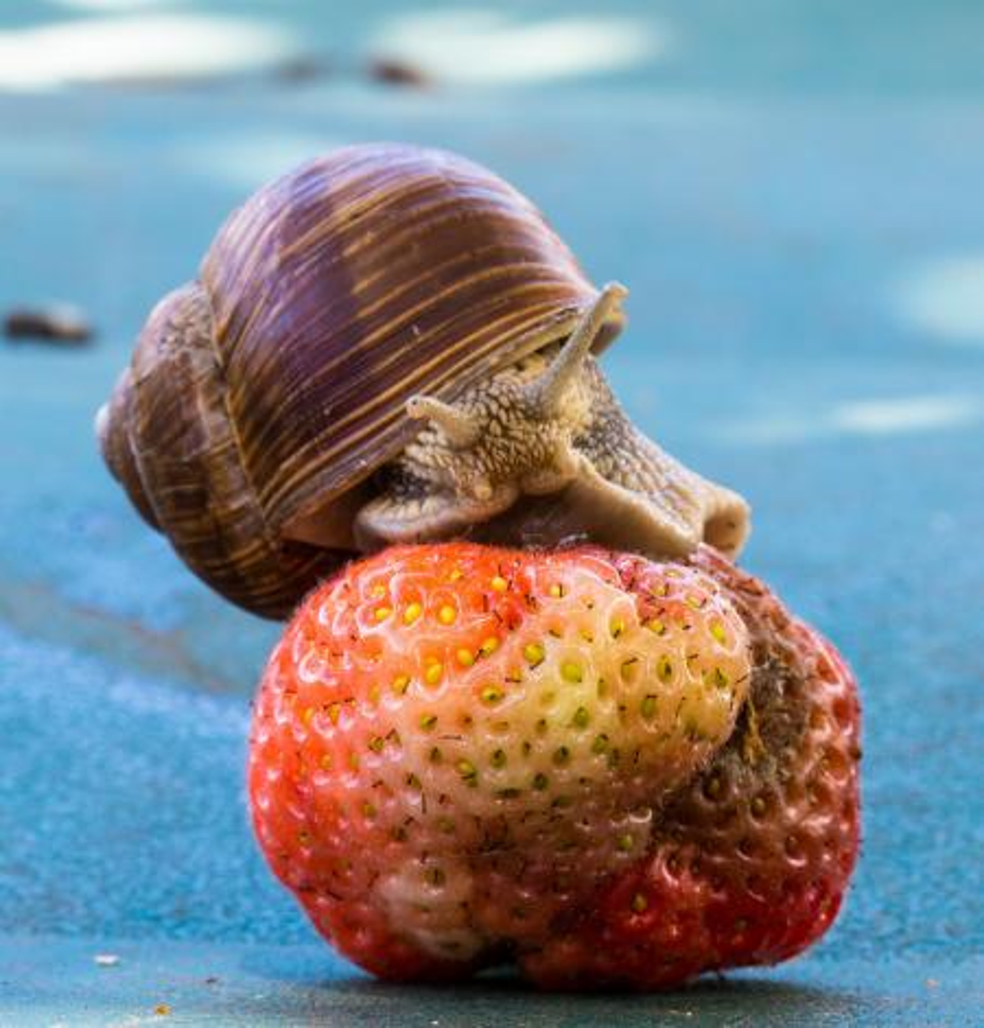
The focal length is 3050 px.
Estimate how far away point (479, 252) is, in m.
0.232
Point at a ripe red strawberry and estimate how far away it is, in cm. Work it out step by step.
Location: (556, 768)
Opposite edges: (254, 742), (853, 790)
Apparent span = sqrt((853 - 254)**2 + (790 - 742)**2) = 601 px
Physical span ~ 4.1 cm
Depth = focal length * physical span / apparent span = 3050 * 4.1 / 601 = 20.8 cm
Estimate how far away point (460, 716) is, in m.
0.199
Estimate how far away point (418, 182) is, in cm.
23.5
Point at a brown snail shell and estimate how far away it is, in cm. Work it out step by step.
Location: (326, 355)
Opposite edges: (151, 521), (506, 184)
Apparent span = sqrt((506 - 151)**2 + (521 - 184)**2) = 489 px
Physical span ~ 3.7 cm
Depth = focal length * physical span / apparent span = 3050 * 3.7 / 489 = 23.1 cm
